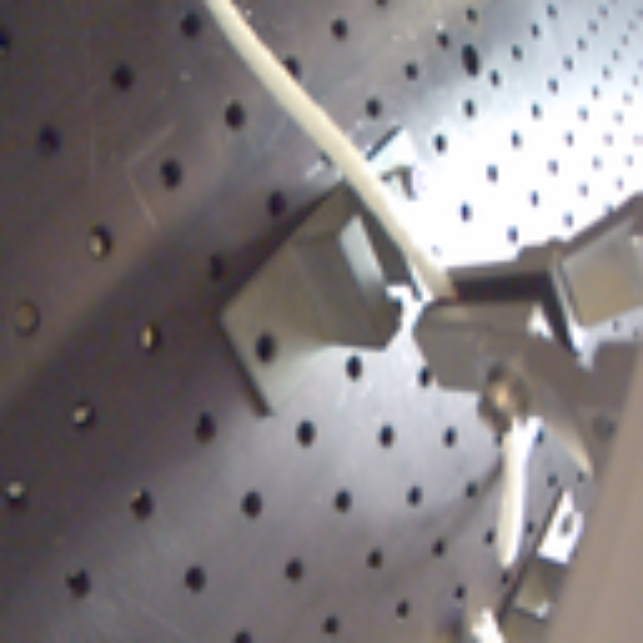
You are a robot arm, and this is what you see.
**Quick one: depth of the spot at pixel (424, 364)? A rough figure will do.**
8 in

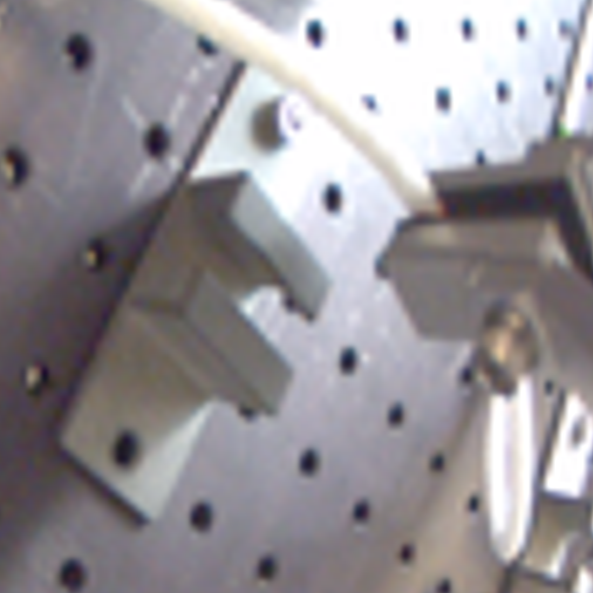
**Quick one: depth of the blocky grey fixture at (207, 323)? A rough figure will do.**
5 in

